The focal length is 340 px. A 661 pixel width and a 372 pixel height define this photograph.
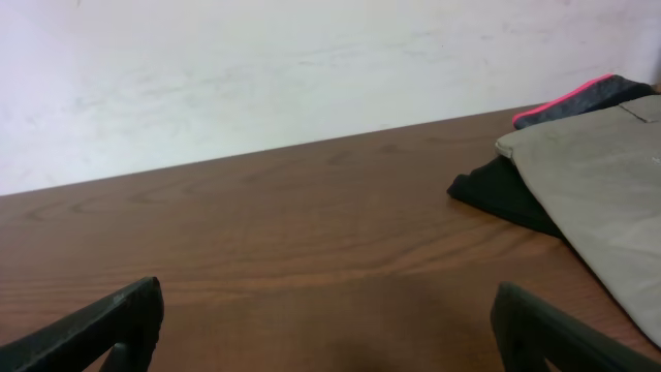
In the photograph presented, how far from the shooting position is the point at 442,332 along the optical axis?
260 mm

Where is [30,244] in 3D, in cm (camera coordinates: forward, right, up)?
(48.1, -43.1, -8.7)

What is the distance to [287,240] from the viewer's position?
390 millimetres

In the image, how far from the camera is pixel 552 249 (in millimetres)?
310

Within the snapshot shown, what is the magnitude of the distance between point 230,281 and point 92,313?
289mm

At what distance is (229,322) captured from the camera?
30.3 cm

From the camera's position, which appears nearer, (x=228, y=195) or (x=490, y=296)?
(x=490, y=296)

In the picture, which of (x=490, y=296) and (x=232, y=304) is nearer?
(x=490, y=296)

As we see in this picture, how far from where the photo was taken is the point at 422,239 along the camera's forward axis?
13.88 inches

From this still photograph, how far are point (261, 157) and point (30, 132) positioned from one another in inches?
16.60

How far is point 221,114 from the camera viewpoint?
58.4cm

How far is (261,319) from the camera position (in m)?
0.30

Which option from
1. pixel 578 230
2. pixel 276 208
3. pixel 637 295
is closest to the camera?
pixel 637 295

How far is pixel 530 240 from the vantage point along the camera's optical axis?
0.33 m

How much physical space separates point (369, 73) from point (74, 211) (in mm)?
535

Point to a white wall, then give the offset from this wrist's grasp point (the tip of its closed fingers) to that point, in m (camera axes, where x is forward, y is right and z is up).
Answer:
(309, 62), offset (0.446, -0.029, 0.232)

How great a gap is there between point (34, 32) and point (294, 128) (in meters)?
0.42

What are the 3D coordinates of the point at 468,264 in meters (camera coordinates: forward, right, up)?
(0.313, 0.132, -0.075)
